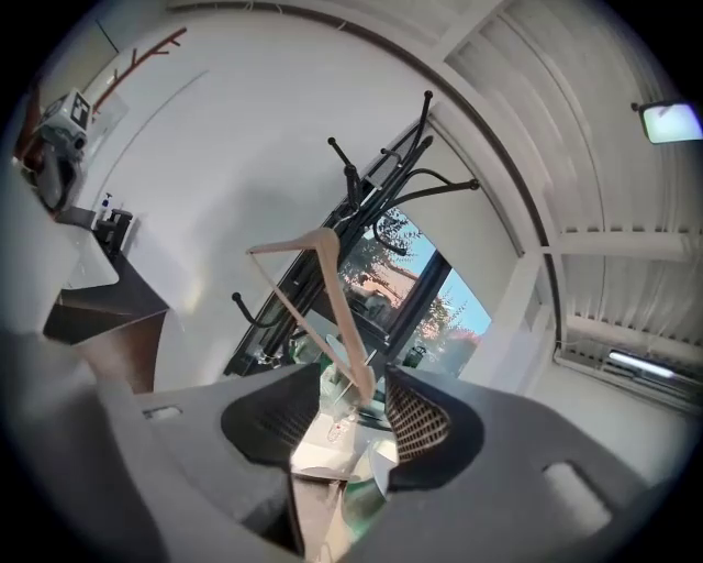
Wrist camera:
Question: How far back from the lens is point (417, 392) in inches? Round it.
Answer: Approximately 3 inches

Question: Which one is closer to the lens, point (457, 251) or the coat rack at (410, 174), in this image?
Answer: The coat rack at (410, 174)

Question: In this image, is point (397, 263) over 20 inches away from the camera?
Answer: Yep

Question: Is point (413, 162) or is point (308, 249) the farther one from the camera?
Answer: Point (413, 162)

Question: Along the viewing direction, how far away is point (385, 429) in inches? Round it.
Answer: Approximately 45 inches

Question: I want to know how far point (479, 367) is from the camera. (in inches) Round it.
Answer: Approximately 44 inches

Question: Using depth, how far is point (308, 249) from the coat rack at (410, 174) in inches? Round it.
Answer: Approximately 13 inches

